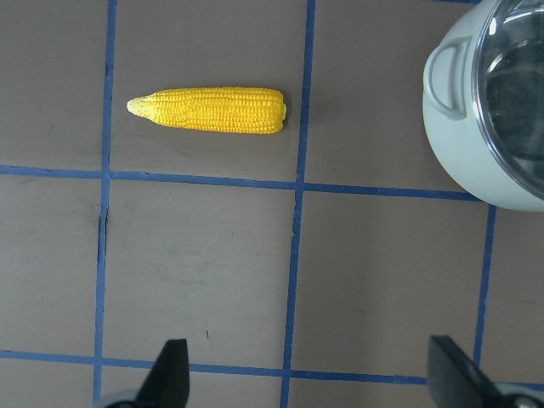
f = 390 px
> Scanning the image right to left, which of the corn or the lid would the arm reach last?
the corn
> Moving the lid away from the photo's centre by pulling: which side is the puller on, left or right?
right
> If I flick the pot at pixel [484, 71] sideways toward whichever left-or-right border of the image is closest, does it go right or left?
right
